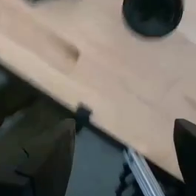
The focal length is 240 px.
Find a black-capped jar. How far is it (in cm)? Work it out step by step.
Pixel: (152, 6)
Edges: (122, 7), (182, 7)
Span in pixels = 182 - 122 = 60 px
Physical span: about 4.2 cm
Depth = focal length * physical span / span in pixels = 240 * 4.2 / 60 = 16.8 cm
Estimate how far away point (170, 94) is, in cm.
31.6
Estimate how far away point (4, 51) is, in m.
0.359
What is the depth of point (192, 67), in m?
0.289
